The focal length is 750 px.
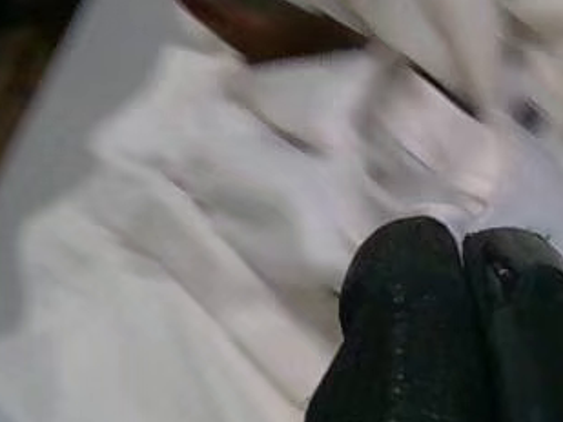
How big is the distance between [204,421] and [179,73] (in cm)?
26.1

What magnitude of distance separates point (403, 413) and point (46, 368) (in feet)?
1.358

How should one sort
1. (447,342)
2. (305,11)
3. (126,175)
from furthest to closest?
(126,175)
(305,11)
(447,342)

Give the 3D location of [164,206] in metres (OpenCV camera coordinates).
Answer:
(-0.063, -0.002, 0.429)

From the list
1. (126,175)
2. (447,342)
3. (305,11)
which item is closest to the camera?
(447,342)

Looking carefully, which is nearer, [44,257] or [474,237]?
[474,237]

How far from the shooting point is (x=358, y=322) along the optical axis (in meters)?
0.074

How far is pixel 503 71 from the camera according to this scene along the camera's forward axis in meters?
0.260

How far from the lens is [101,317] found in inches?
17.15

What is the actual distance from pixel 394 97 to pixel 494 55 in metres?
0.053

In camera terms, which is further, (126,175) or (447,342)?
(126,175)

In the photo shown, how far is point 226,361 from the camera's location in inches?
13.64

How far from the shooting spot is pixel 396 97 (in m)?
0.303

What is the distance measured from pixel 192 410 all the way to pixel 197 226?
0.094 m

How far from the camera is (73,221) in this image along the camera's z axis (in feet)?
1.682

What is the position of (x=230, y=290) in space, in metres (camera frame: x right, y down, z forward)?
(-0.023, 0.037, 0.360)

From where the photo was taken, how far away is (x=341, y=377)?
0.068 m

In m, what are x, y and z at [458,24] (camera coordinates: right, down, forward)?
(0.065, -0.069, 0.271)

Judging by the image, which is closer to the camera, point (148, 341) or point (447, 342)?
point (447, 342)

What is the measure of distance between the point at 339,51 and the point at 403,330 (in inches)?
10.67

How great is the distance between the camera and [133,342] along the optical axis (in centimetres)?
40.5

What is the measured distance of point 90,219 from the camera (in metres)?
0.498
